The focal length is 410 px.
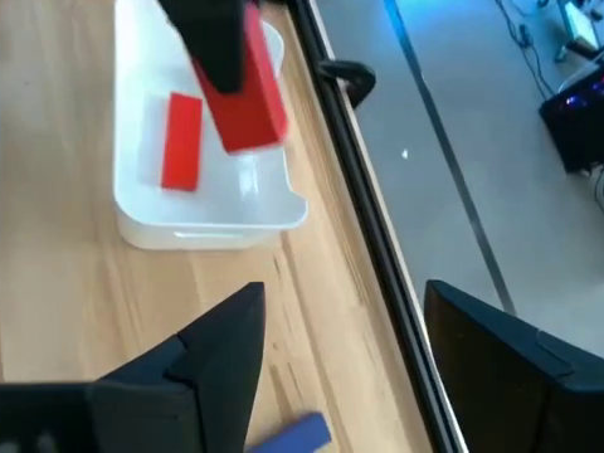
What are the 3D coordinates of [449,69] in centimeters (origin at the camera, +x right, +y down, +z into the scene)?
(84.1, -89.0, 229.1)

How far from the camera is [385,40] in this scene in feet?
6.923

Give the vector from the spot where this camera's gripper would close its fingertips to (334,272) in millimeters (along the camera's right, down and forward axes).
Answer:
(19, 27, 299)

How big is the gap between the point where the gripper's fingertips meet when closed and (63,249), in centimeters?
27.6

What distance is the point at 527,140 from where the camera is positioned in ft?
7.881

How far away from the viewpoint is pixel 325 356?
37.3 centimetres

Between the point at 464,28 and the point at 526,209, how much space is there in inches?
48.74

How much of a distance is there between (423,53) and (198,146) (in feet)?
7.195

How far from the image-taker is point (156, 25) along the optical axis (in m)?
0.348

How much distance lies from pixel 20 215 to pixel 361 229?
1.003ft

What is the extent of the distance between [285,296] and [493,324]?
0.306 m

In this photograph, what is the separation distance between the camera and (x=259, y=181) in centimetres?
40.0

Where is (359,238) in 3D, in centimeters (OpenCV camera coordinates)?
(6.1, 1.3, 43.6)

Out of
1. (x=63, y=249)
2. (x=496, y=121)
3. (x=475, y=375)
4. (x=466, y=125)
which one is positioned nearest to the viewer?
(x=475, y=375)

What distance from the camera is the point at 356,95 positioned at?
50.7 cm

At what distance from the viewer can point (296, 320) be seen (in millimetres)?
372

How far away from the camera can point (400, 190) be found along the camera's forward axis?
1768 mm

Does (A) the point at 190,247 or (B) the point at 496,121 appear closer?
(A) the point at 190,247

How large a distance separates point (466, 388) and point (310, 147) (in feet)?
1.263

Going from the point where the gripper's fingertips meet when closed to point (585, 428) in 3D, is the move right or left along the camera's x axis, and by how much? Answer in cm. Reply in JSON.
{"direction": "right", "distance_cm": 2.3}

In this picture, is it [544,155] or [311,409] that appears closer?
[311,409]

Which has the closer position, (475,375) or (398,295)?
(475,375)

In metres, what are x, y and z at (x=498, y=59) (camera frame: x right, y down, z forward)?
(1.271, -1.076, 2.587)

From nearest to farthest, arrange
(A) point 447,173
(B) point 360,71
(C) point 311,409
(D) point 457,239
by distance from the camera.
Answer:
(C) point 311,409
(B) point 360,71
(D) point 457,239
(A) point 447,173

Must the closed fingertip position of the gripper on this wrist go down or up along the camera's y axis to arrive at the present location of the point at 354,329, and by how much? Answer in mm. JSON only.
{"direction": "down", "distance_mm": 81}

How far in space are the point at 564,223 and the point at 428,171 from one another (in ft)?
3.323

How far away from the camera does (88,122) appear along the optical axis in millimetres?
348
